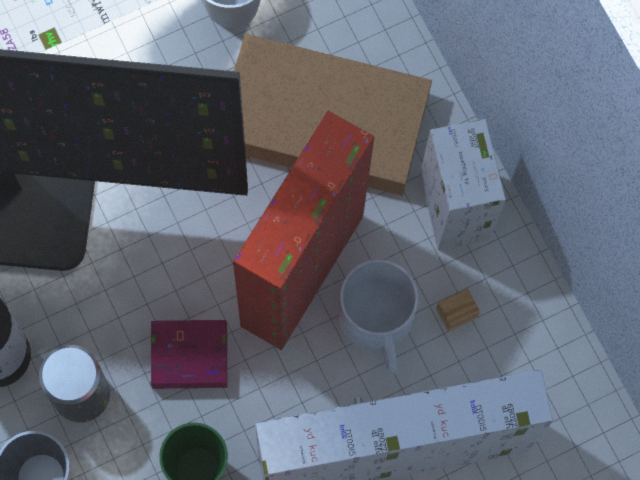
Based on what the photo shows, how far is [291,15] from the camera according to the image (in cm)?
218.4

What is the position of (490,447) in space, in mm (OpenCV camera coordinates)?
(186, 226, 1946)

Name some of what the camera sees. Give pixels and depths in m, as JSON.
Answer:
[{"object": "box", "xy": [189, 354], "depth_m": 2.038}]

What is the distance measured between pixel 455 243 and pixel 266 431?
1.264 ft

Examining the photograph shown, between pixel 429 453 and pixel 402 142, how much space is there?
1.286 ft

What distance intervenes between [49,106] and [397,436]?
487 mm

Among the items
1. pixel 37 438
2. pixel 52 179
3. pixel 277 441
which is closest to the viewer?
pixel 277 441

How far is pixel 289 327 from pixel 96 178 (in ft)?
0.899

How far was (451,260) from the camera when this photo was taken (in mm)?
2104

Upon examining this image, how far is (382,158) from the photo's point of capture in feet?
6.845

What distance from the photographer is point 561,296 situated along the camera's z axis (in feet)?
6.871

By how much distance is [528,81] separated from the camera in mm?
1884

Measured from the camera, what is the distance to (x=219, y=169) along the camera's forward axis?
192.3cm

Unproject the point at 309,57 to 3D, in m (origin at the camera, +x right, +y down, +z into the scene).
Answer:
(-0.012, -0.216, 2.119)

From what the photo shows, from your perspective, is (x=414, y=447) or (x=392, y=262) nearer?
(x=414, y=447)

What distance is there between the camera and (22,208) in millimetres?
2102

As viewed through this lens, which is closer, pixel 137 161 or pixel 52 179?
pixel 137 161

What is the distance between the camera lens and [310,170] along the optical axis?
1822 mm
